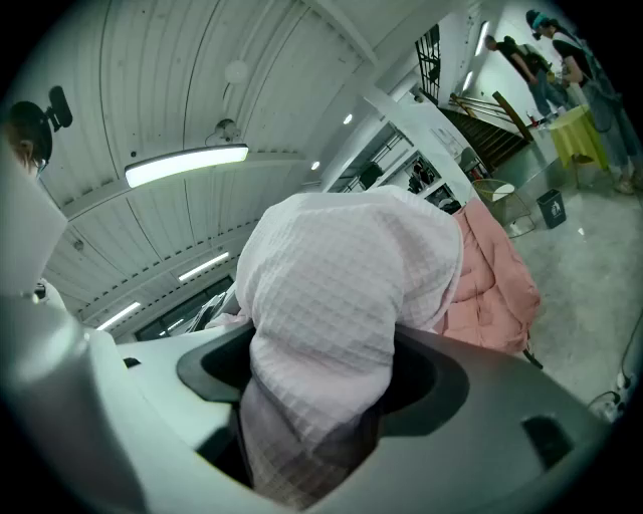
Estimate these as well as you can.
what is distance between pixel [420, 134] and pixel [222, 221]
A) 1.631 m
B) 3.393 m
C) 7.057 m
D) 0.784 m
B

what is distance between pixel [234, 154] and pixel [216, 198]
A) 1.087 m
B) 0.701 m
A

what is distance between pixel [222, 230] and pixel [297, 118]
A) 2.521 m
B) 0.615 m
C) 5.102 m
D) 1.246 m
A

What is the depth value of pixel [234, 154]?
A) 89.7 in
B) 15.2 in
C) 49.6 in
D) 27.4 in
C

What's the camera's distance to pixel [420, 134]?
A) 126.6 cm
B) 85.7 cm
A

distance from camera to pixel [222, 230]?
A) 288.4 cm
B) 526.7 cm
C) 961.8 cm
A

